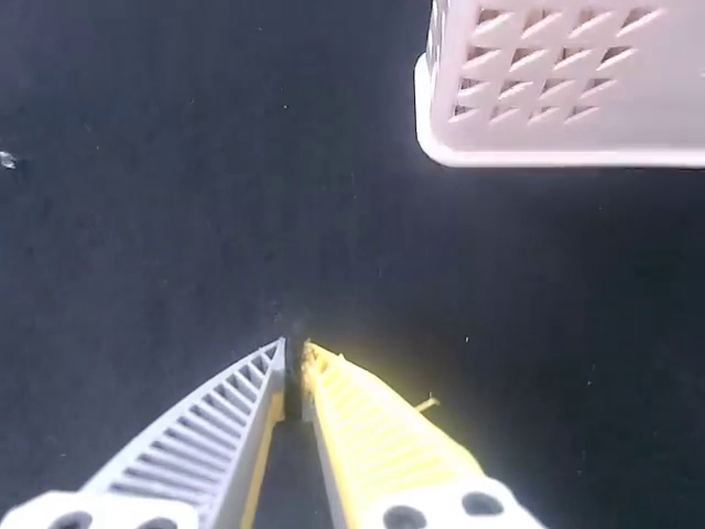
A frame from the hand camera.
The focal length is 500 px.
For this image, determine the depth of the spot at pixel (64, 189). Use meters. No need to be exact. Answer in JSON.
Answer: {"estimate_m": 0.23}
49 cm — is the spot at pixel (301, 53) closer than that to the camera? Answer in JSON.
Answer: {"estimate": true}
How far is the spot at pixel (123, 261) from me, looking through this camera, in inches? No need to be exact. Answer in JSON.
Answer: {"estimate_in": 8}
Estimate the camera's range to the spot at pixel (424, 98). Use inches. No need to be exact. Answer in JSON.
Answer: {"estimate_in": 9}
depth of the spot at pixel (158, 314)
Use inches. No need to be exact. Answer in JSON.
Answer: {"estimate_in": 8}
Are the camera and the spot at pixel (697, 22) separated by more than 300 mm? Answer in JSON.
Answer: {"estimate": false}
